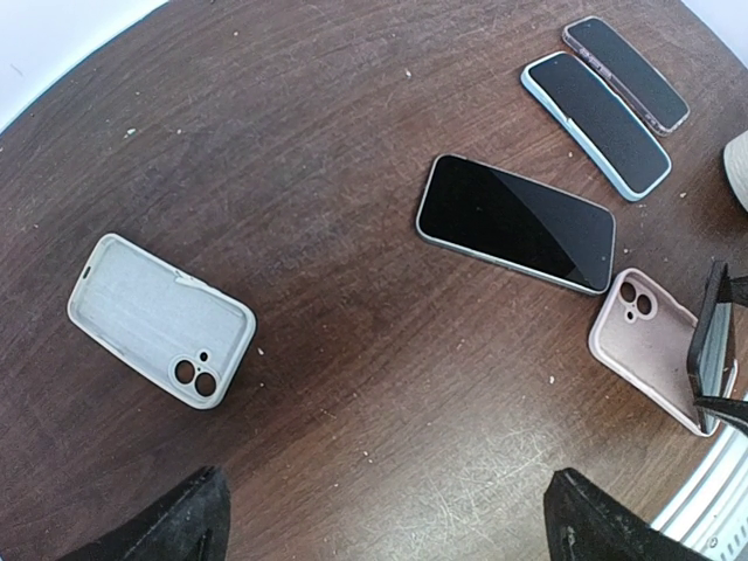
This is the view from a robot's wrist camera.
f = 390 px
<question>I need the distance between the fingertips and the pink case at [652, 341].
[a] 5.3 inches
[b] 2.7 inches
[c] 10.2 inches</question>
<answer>[c] 10.2 inches</answer>
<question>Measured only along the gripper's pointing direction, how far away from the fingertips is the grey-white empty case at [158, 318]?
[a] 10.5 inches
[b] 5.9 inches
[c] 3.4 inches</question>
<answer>[b] 5.9 inches</answer>
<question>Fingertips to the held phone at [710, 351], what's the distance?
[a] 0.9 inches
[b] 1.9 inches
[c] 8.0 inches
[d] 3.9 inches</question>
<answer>[c] 8.0 inches</answer>
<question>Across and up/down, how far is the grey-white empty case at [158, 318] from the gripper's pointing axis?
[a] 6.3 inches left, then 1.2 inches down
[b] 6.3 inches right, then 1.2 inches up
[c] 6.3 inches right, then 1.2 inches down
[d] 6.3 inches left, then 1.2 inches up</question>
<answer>[a] 6.3 inches left, then 1.2 inches down</answer>
